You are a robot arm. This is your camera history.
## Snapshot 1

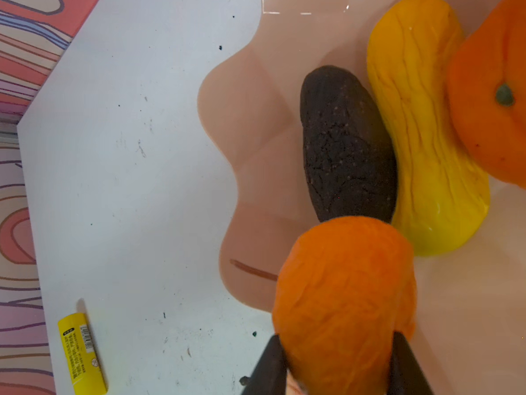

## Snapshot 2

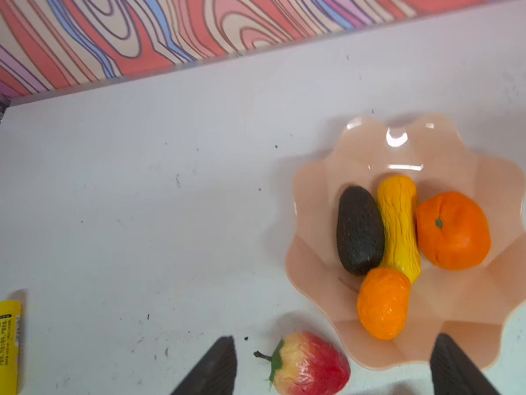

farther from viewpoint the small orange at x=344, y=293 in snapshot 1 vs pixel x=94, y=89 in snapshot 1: Pixel x=94, y=89 in snapshot 1
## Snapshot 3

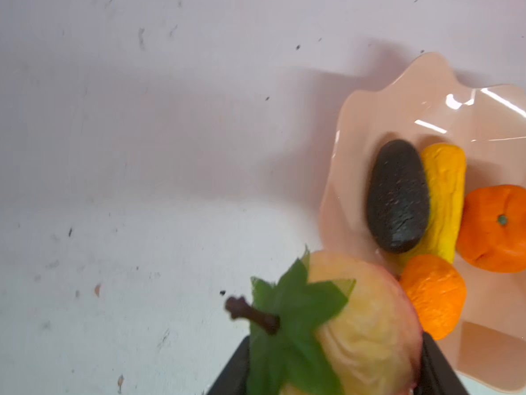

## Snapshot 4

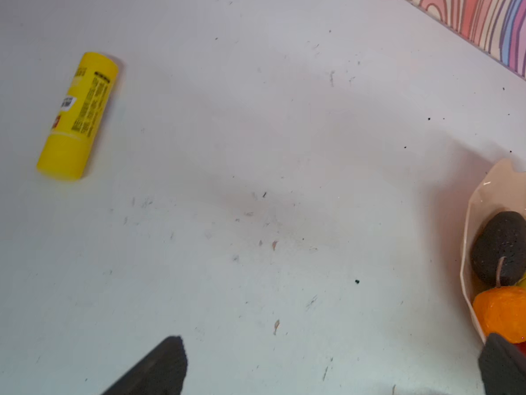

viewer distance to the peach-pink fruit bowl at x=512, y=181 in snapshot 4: 0.302 m
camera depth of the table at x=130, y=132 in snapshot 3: 0.278 m
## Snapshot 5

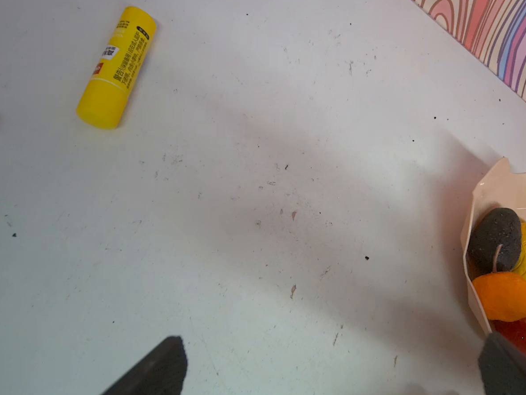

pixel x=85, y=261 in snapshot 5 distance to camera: 0.236 m
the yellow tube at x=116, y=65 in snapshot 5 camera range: 0.250 m
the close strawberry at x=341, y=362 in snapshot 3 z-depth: 0.074 m
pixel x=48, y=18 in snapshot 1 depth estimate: 0.478 m
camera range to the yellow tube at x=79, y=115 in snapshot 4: 0.256 m
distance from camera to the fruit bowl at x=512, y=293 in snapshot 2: 0.232 m
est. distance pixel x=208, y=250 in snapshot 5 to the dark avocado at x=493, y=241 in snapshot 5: 0.293 m
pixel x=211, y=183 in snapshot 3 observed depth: 0.272 m
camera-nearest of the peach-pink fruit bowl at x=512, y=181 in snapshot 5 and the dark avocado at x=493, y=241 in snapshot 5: The dark avocado
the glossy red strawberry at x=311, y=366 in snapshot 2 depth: 0.268 m
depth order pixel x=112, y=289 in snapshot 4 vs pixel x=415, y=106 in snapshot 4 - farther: Pixel x=415, y=106 in snapshot 4
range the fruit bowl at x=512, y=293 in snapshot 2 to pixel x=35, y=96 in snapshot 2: 0.785 m
